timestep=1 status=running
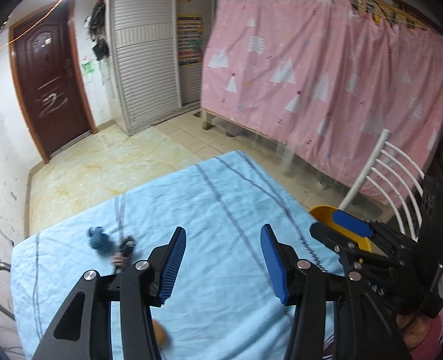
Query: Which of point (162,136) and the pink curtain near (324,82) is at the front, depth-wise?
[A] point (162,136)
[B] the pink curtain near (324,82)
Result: [B]
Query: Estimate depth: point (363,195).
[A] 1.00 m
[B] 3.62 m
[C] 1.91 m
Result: [A]
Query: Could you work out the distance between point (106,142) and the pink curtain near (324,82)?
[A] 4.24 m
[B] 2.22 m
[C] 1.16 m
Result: [B]
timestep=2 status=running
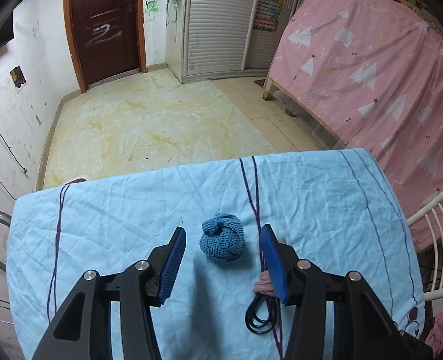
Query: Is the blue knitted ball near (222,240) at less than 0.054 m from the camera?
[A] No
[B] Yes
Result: [A]
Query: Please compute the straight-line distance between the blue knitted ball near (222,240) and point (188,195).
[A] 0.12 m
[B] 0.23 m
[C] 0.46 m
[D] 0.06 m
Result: [D]
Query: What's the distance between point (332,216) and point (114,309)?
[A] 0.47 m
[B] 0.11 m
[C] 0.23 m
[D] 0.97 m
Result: [C]
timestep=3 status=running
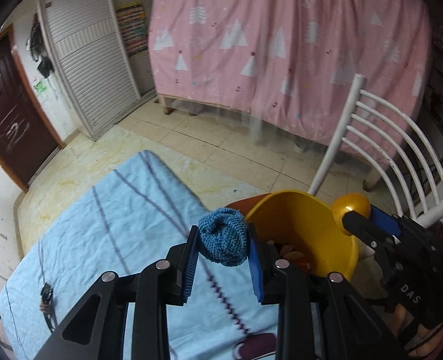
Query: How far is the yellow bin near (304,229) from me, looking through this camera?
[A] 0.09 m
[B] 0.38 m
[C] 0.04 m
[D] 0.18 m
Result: [B]
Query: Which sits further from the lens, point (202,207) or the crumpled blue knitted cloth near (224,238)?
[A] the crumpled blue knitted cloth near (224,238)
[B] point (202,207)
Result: [B]
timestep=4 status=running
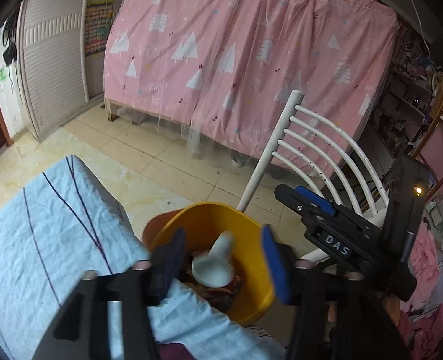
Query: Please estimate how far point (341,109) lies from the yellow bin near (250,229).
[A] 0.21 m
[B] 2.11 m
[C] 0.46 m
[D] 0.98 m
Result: [D]
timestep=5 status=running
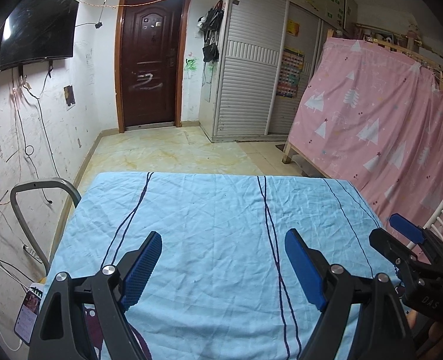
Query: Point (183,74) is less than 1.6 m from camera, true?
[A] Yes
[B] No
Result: [B]
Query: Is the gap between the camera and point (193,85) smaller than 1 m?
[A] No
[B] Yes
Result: [A]
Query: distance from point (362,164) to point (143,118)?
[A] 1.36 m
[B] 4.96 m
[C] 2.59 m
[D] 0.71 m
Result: [C]
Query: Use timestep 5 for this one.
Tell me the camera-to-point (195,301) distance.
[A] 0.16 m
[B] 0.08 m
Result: [A]
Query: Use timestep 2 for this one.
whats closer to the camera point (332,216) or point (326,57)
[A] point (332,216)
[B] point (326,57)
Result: [A]
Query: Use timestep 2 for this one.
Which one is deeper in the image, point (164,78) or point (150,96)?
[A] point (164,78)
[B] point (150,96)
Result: [A]
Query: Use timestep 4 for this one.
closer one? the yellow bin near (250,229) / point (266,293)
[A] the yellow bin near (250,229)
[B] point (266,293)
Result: [B]
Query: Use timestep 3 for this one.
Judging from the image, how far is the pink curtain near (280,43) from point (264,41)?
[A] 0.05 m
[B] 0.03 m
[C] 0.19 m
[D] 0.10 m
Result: [D]
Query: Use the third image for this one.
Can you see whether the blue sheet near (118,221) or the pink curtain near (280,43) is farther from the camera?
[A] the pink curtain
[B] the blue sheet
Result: [A]
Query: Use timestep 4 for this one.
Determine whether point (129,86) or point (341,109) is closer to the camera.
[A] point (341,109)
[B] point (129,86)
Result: [A]
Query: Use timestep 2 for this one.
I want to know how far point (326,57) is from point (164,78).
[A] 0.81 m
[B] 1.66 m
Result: [B]
